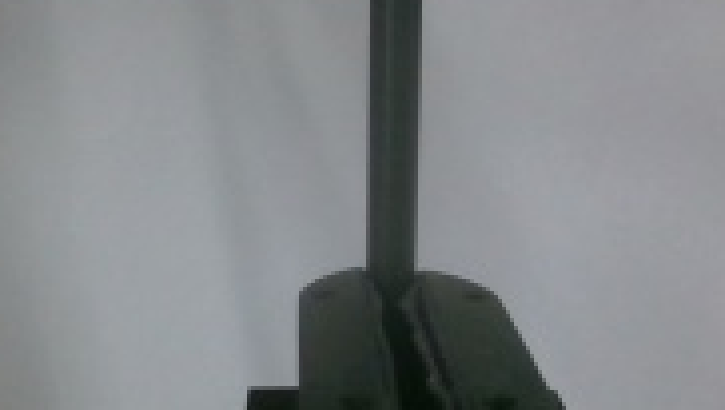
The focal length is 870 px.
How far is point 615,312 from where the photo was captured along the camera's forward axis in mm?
202

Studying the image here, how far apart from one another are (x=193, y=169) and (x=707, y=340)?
13.3 cm

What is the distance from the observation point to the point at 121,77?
0.815 feet

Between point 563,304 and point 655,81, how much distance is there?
70 mm

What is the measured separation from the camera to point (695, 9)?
0.806 feet

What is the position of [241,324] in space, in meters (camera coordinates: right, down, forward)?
(-0.029, 0.029, 0.206)

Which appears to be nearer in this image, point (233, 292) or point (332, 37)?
point (233, 292)

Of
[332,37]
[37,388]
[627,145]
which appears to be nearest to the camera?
[37,388]

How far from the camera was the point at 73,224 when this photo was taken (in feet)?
0.735

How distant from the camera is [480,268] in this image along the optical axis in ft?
0.689

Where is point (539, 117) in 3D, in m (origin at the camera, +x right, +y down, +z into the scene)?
(0.046, -0.022, 0.231)

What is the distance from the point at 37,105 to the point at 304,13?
8.1 centimetres

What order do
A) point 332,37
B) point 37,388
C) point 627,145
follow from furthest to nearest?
point 332,37 → point 627,145 → point 37,388

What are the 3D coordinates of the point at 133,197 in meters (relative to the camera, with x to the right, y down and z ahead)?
(-0.061, -0.002, 0.227)

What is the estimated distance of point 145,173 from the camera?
23.1 cm

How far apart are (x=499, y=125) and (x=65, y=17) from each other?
134 mm

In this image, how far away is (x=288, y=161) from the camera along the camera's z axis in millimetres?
229

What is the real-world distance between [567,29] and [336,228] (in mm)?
86

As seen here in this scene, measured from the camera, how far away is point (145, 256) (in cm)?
21.8

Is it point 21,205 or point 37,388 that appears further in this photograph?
point 21,205

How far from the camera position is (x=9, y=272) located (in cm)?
21.8

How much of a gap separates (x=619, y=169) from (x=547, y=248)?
29mm
